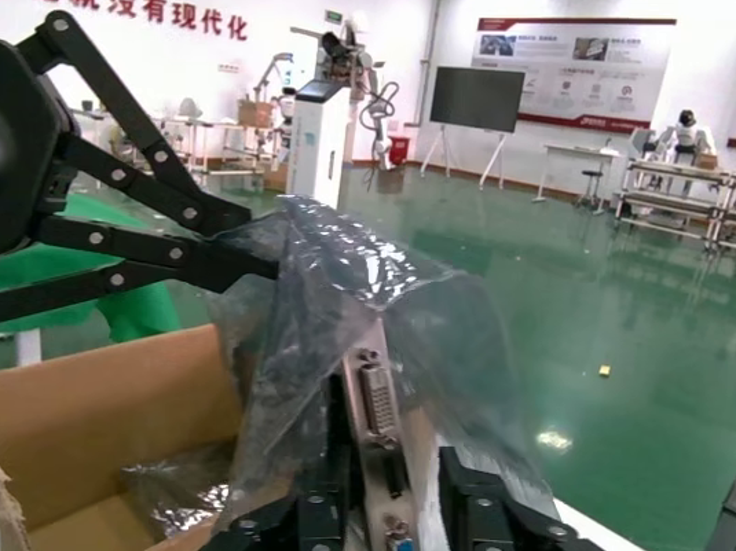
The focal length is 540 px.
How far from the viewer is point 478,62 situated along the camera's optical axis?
7097 mm

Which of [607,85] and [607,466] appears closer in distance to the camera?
[607,466]

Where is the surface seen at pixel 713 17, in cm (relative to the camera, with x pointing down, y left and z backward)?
(-281.0, -375.0, -572.6)

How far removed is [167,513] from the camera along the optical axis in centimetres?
49.5

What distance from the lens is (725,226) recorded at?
5.434 meters

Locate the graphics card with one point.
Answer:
(379,411)

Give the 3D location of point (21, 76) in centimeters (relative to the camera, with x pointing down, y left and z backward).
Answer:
(-6.5, 11.2, -17.1)

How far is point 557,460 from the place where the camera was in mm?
1971

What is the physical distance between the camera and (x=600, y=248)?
503.6 centimetres

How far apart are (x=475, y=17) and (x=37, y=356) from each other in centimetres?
714.0

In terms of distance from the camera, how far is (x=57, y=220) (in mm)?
183

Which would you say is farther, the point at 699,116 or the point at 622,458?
the point at 699,116

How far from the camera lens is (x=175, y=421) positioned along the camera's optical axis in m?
0.557

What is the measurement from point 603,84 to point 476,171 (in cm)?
181.0

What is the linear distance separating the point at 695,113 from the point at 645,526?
5.702 m

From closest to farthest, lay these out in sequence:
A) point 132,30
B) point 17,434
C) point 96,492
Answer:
1. point 17,434
2. point 96,492
3. point 132,30

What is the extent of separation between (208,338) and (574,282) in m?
3.812

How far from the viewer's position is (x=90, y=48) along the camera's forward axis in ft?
0.583
